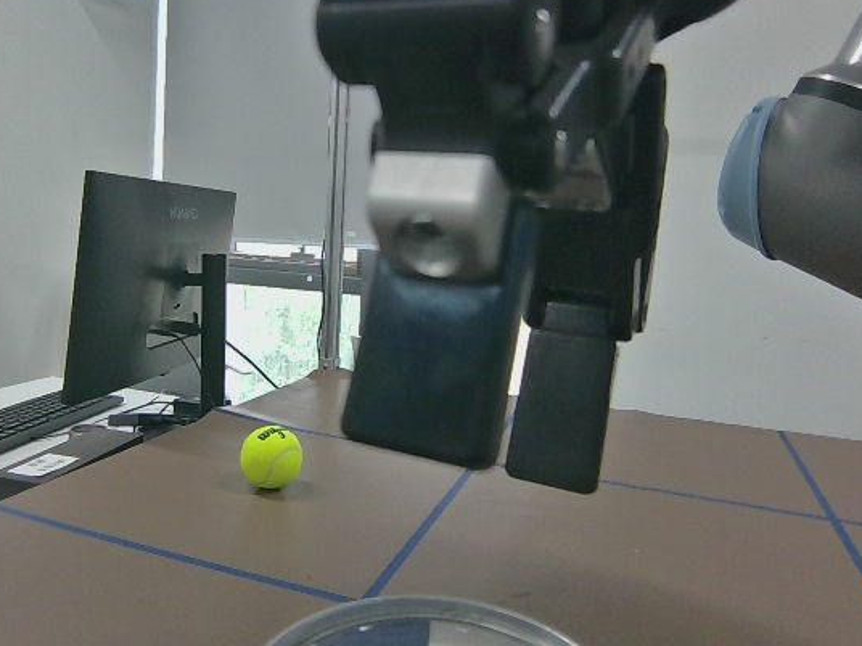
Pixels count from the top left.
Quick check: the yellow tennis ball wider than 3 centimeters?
yep
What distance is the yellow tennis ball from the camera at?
Around 80.0 centimeters.
